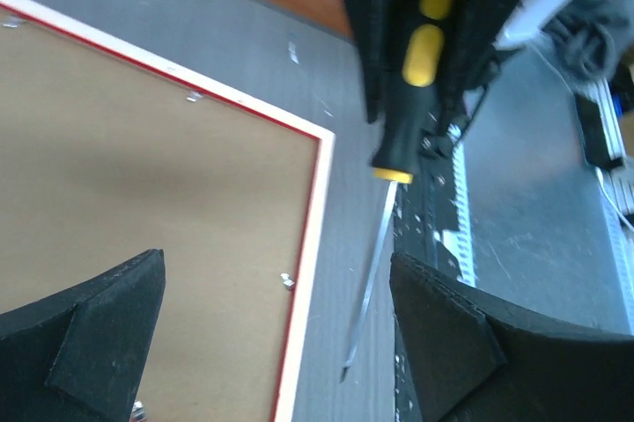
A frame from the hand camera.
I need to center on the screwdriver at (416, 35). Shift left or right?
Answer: right
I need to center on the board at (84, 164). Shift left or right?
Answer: left
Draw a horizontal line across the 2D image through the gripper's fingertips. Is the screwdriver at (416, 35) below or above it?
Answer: above
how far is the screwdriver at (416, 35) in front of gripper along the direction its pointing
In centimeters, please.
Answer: 7.3cm
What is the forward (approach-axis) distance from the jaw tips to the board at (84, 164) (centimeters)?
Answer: 16.2cm
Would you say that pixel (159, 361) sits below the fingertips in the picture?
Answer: yes
